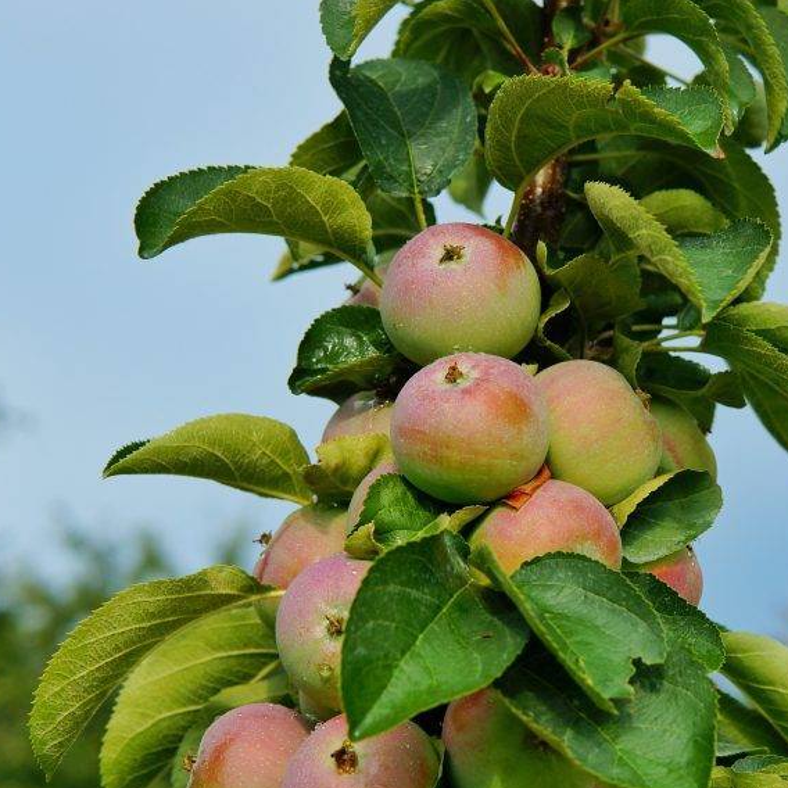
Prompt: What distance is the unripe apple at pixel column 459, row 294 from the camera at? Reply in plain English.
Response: Somewhere near 648 mm.

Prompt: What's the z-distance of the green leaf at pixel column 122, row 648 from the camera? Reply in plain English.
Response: Its depth is about 699 mm.

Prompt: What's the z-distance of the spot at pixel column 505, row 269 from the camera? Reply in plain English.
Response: The depth is 658 mm.

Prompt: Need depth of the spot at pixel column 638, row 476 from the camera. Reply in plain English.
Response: Depth: 660 mm.

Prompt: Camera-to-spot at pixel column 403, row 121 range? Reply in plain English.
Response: 728 mm.

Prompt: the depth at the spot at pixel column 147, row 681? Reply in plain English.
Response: Depth: 715 mm.

